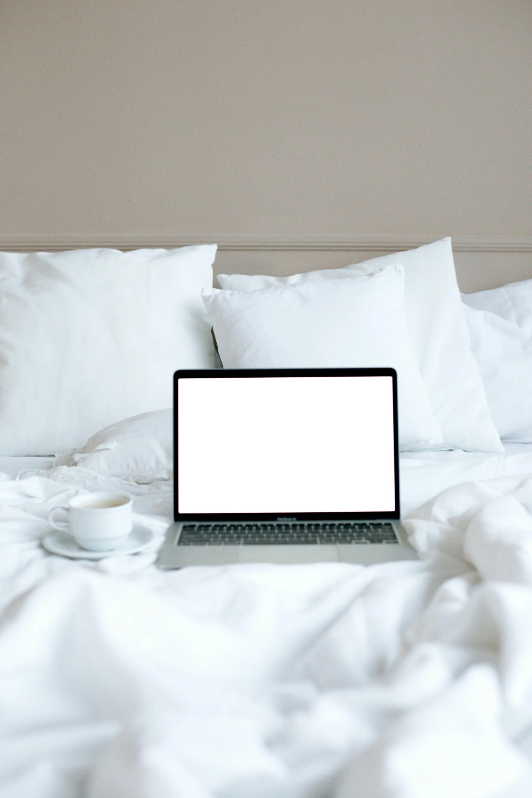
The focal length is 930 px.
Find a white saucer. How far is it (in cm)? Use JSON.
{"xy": [79, 553], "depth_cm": 110.2}
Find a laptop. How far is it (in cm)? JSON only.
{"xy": [284, 467], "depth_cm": 127.0}
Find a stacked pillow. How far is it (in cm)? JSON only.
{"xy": [423, 336], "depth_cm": 187.5}
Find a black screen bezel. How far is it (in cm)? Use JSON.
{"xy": [284, 373], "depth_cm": 129.8}
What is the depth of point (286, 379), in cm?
129.6
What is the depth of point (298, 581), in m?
1.04
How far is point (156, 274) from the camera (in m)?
1.93
